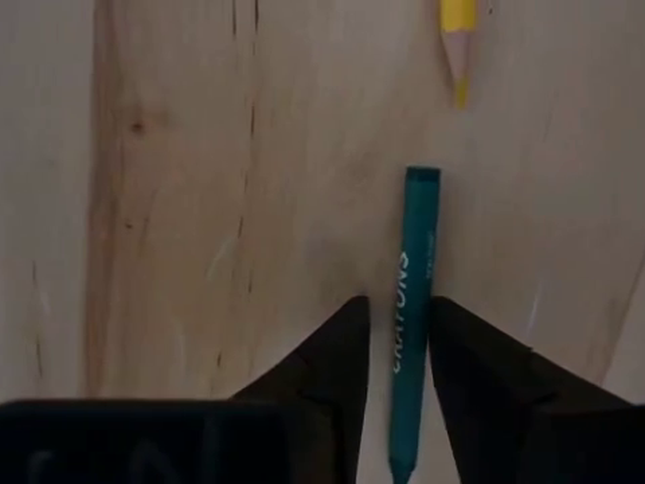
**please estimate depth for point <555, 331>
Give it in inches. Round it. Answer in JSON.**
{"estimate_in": 4}

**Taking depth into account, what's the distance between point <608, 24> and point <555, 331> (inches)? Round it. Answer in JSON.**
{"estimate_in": 3}

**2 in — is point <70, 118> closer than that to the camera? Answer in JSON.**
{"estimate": false}

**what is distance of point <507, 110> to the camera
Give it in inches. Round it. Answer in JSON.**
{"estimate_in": 4}

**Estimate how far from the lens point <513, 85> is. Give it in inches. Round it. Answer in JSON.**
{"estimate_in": 4}

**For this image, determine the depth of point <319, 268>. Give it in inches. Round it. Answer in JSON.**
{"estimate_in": 4}

